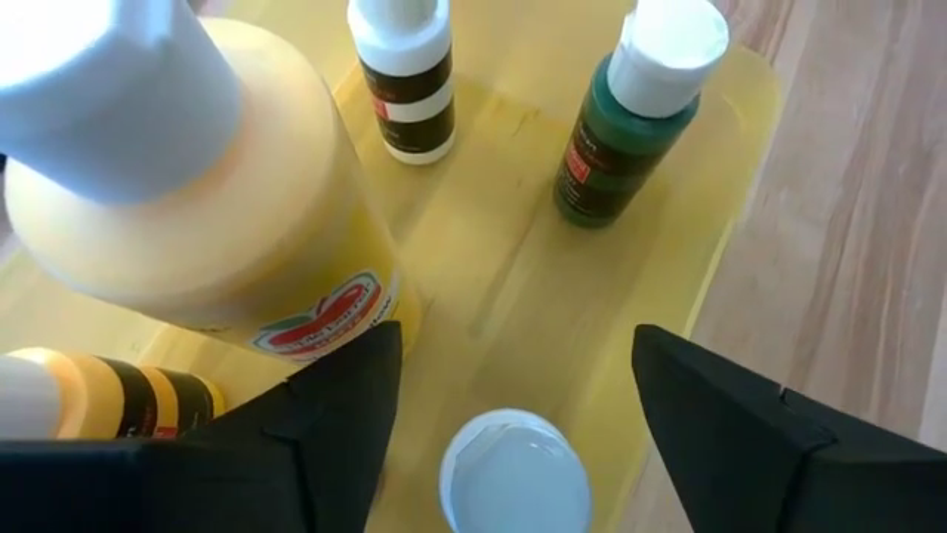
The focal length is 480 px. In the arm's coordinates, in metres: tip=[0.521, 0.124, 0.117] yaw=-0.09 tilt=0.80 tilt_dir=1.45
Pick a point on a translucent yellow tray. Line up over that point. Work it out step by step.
Translucent yellow tray: pixel (540, 287)
Going straight down, the gripper lands at: (497, 416)
Offset right in the picture ≈ 0.019 m
Offset up in the picture ≈ 0.053 m
Picture right, in the arm's axes = (cos(yaw), sin(yaw)) = (cos(-0.09), sin(-0.09)) = (0.996, -0.090)
Picture up, in the arm's axes = (-sin(yaw), cos(yaw)) = (0.090, 0.996)
Move = offset right × picture right + offset up × picture up = 0.019 × (0.996, -0.090) + 0.053 × (0.090, 0.996) = (0.024, 0.051) m
New position = tip + move = (0.521, 0.124) + (0.024, 0.051) = (0.545, 0.175) m
Distance to move = √(0.024² + 0.051²) = 0.056 m
Lined up before moving (within 0.02 m)? 0.056 ≥ 0.02, so no
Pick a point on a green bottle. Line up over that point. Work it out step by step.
Green bottle: pixel (642, 96)
Going straight down, the gripper lands at: (497, 416)
Offset right in the picture ≈ 0.037 m
Offset up in the picture ≈ 0.072 m
Picture right, in the arm's axes = (cos(yaw), sin(yaw)) = (cos(-0.09), sin(-0.09)) = (0.996, -0.090)
Picture up, in the arm's axes = (-sin(yaw), cos(yaw)) = (0.090, 0.996)
Move = offset right × picture right + offset up × picture up = 0.037 × (0.996, -0.090) + 0.072 × (0.090, 0.996) = (0.043, 0.068) m
New position = tip + move = (0.521, 0.124) + (0.043, 0.068) = (0.564, 0.192) m
Distance to move = √(0.043² + 0.068²) = 0.080 m
Lined up before moving (within 0.02 m)? 0.080 ≥ 0.02, so no
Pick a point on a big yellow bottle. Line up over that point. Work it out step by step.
Big yellow bottle: pixel (188, 205)
Going straight down, the gripper lands at: (497, 416)
Offset right in the picture ≈ -0.049 m
Offset up in the picture ≈ 0.005 m
Picture right, in the arm's axes = (cos(yaw), sin(yaw)) = (cos(-0.09), sin(-0.09)) = (0.996, -0.090)
Picture up, in the arm's axes = (-sin(yaw), cos(yaw)) = (0.090, 0.996)
Move = offset right × picture right + offset up × picture up = -0.049 × (0.996, -0.090) + 0.005 × (0.090, 0.996) = (-0.048, 0.009) m
New position = tip + move = (0.521, 0.124) + (-0.048, 0.009) = (0.473, 0.133) m
Distance to move = √((-0.048)² + 0.009²) = 0.049 m
Lined up before moving (within 0.02 m)? 0.049 ≥ 0.02, so no
